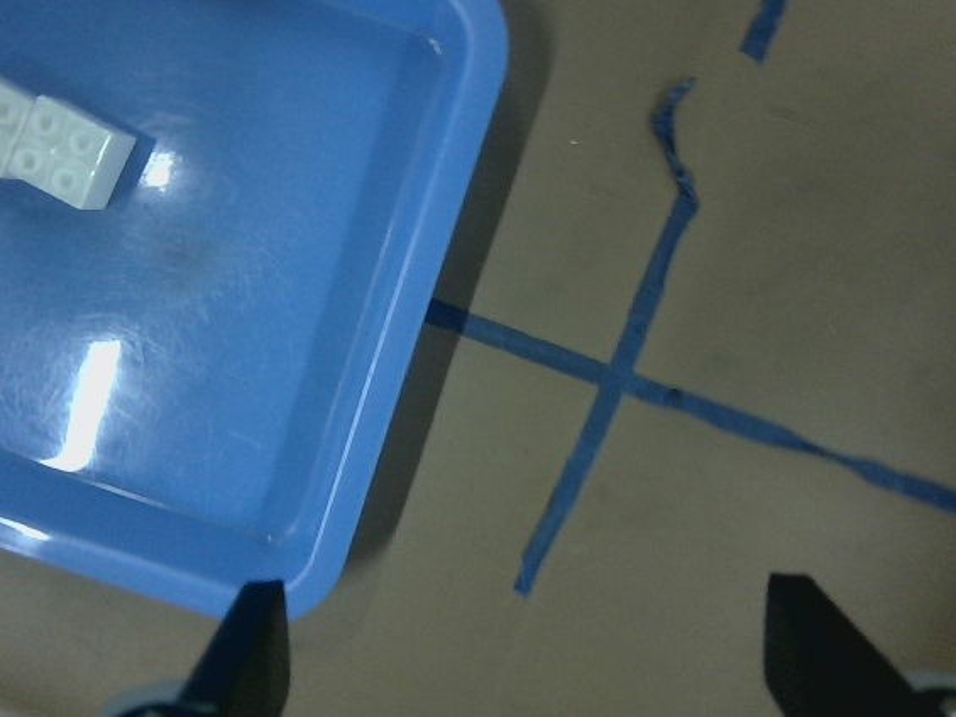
Q1. Give the lateral move that would center the gripper on the blue tray at <161, 374>.
A1. 138 mm left

Q2. With 400 mm more along my pointing direction, would I still be short of the blue tray at <161, 374>? Return a boolean.
A2. False

